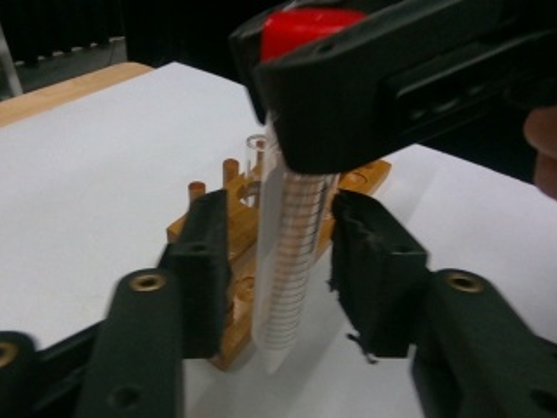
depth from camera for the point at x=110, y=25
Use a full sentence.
The point at x=110, y=25 appears at a camera distance of 224.4 cm.

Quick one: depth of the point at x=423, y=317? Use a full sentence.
From the lens, the point at x=423, y=317 is about 7.6 cm away.

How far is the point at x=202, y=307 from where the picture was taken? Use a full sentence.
The point at x=202, y=307 lies at roughly 7.8 cm from the camera.

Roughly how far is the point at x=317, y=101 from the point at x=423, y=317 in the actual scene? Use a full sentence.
distance from the point at x=317, y=101 to the point at x=423, y=317 is roughly 4.6 cm

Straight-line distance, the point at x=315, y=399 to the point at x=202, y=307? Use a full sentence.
The straight-line distance between the point at x=315, y=399 and the point at x=202, y=307 is 14.7 cm.

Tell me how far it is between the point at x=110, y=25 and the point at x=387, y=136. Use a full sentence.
Going straight from the point at x=110, y=25 to the point at x=387, y=136 covers 266.3 cm.

